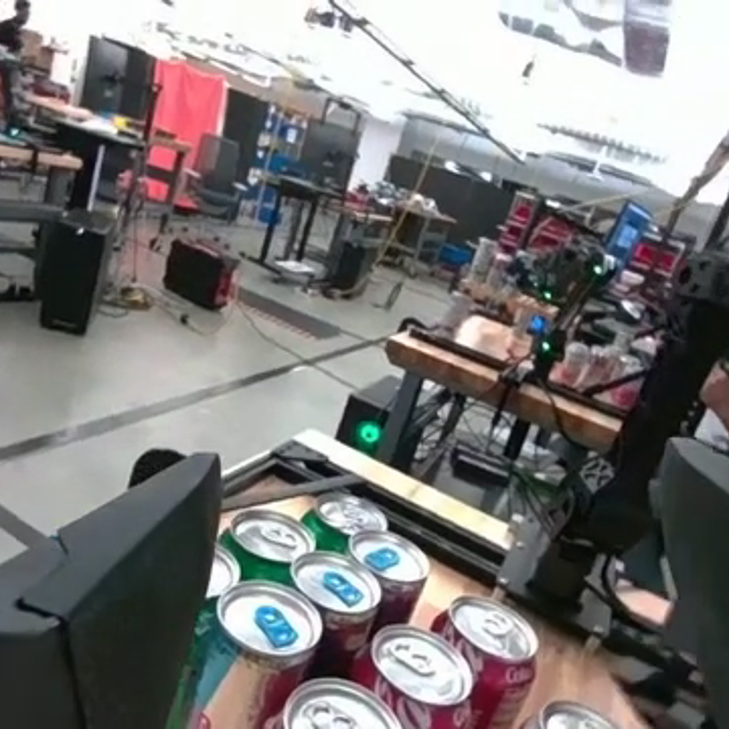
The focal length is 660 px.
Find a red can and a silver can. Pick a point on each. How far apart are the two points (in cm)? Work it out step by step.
Red can: pixel (414, 671), depth ≈ 33.4 cm
Silver can: pixel (270, 620), depth ≈ 32.0 cm
Offset across the image ≈ 7.8 cm
Depth offset = 33.4 - 32.0 = 1.4 cm
Total distance = sqrt(offset across the image^2 + depth offset^2) = sqrt(7.8^2 + 1.4^2) = 7.9 cm
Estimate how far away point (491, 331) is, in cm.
227.3
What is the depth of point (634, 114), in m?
4.868
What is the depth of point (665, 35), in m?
4.398
